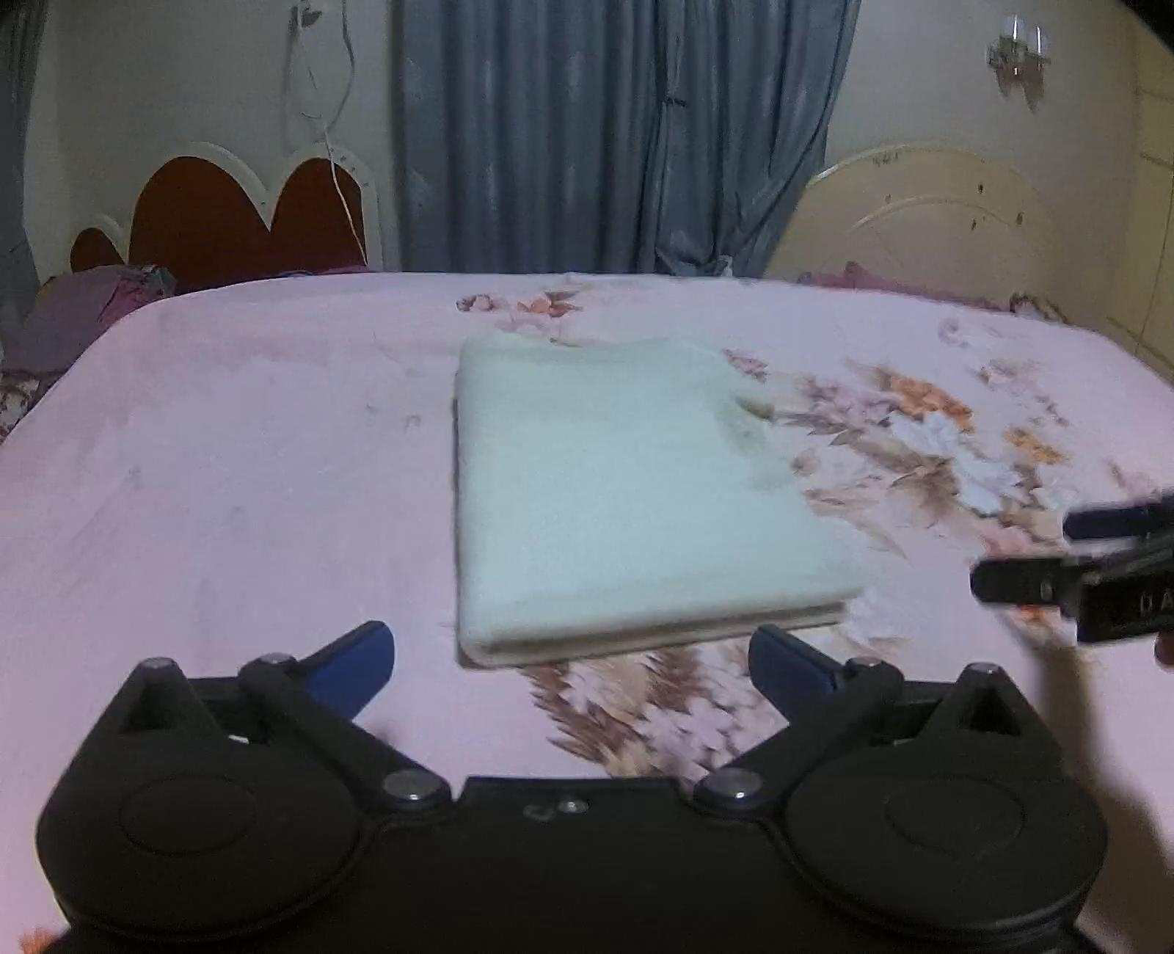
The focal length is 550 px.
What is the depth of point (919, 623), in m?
0.226
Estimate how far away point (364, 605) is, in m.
0.235
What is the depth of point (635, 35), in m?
1.154
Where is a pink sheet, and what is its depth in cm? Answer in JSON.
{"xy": [230, 485], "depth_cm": 29.6}
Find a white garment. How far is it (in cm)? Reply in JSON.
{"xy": [629, 508], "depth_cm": 28.6}
